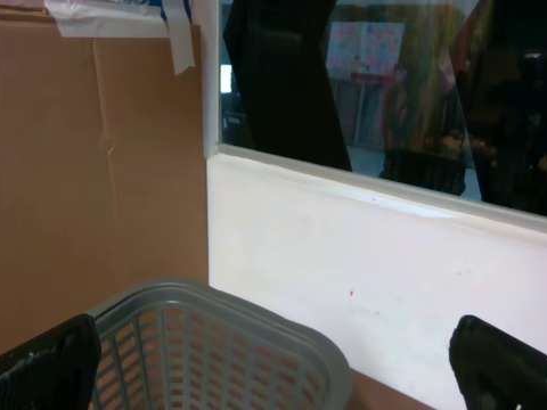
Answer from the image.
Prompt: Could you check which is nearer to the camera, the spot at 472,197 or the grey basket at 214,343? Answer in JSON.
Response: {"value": "grey basket at 214,343"}

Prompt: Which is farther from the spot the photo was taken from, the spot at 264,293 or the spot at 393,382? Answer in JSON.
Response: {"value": "spot at 264,293"}

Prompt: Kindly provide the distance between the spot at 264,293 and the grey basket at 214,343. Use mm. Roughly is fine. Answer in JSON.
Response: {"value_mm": 329}

